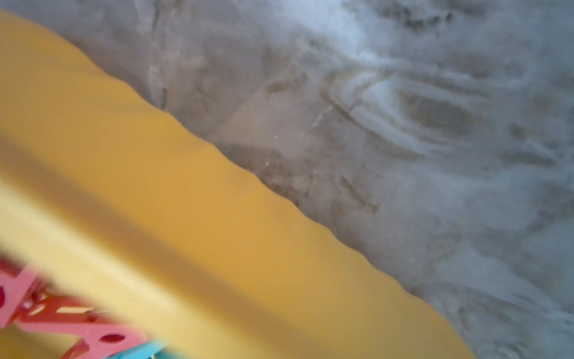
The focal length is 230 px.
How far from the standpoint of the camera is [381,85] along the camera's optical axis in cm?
7.5

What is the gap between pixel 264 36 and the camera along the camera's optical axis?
0.072m

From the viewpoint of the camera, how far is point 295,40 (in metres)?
0.072

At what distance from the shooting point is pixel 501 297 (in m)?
0.100

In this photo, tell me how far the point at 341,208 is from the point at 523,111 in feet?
0.216

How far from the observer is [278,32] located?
0.234 ft

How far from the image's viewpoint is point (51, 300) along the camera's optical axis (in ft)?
0.323

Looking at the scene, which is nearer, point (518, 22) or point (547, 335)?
point (518, 22)

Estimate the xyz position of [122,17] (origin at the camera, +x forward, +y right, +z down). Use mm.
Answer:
(71, -53, -49)

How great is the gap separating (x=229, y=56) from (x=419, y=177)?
0.077 m

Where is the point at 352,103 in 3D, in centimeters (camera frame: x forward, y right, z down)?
(7.8, 2.2, -2.4)

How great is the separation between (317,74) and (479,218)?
78 millimetres

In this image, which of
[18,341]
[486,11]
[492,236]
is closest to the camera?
[486,11]

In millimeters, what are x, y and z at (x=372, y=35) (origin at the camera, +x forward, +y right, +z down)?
(71, 27, -42)

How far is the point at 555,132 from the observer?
78 mm

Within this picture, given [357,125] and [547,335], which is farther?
[547,335]

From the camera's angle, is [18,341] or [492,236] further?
[18,341]

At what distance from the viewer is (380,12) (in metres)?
0.069

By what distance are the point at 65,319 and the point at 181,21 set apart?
11.6 centimetres

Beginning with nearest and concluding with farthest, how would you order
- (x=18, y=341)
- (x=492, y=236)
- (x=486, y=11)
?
(x=486, y=11)
(x=492, y=236)
(x=18, y=341)

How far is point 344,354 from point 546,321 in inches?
4.38

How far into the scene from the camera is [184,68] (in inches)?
2.98

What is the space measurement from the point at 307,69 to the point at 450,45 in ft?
0.145
